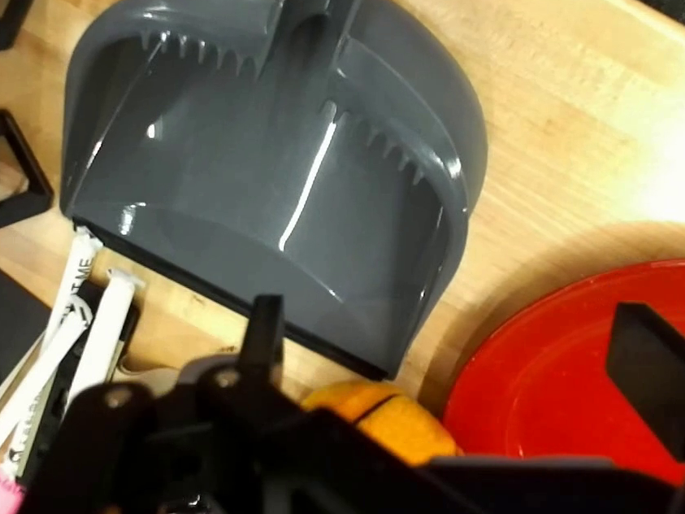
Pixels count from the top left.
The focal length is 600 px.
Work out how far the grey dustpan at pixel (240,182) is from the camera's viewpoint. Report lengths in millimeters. 345
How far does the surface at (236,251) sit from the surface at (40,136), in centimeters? 14.1
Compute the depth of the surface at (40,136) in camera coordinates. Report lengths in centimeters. 36.8
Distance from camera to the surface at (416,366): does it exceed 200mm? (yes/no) Yes
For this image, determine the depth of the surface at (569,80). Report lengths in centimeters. 29.6
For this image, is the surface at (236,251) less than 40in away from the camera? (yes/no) Yes
